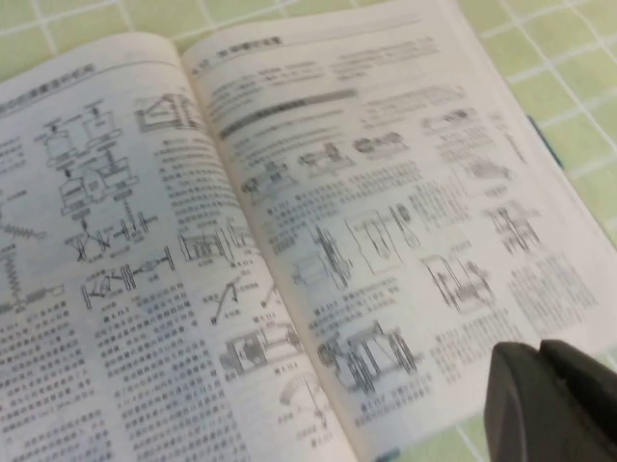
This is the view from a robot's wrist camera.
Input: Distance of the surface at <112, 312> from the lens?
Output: Roughly 0.305 metres.
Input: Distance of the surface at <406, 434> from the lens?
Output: Roughly 0.292 metres.
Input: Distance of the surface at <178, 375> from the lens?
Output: Roughly 0.289 metres.
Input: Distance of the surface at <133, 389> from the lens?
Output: Roughly 0.288 metres.
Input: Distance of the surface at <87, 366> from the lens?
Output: Roughly 0.297 metres.
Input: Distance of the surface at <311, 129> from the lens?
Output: Roughly 0.366 metres.
